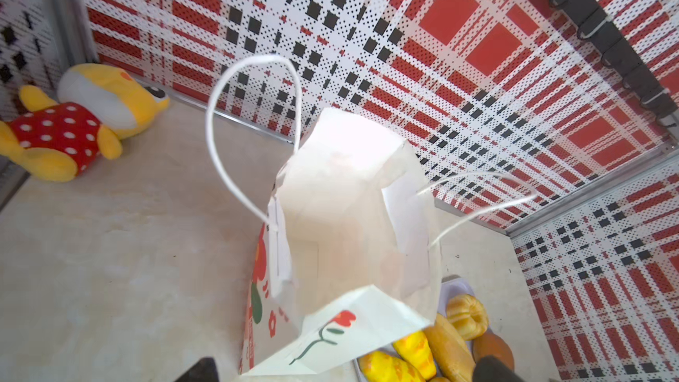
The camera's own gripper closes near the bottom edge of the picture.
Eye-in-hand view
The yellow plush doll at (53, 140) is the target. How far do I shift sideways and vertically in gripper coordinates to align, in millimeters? 347 millimeters to the left, 29 millimeters up
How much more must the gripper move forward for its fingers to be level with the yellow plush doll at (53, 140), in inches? 10.4 inches
